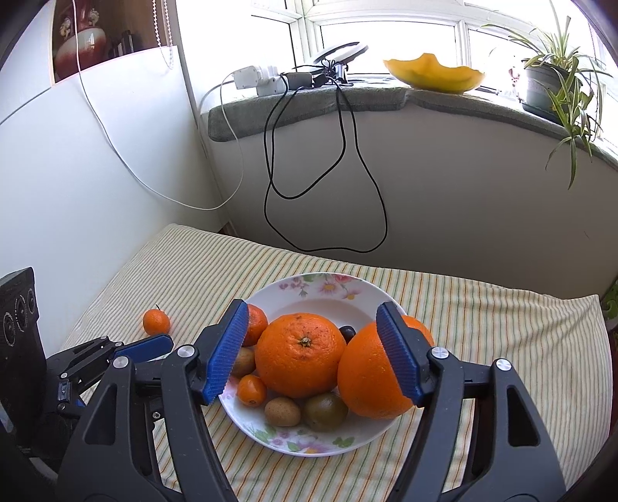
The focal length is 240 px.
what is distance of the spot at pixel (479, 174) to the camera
about 30.6 cm
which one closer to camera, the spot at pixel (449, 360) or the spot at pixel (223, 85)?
the spot at pixel (449, 360)
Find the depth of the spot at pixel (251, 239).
about 63.8 cm
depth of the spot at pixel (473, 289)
about 22.6 cm
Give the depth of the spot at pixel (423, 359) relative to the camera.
about 6.9 cm
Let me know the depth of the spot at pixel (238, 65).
about 50.2 cm
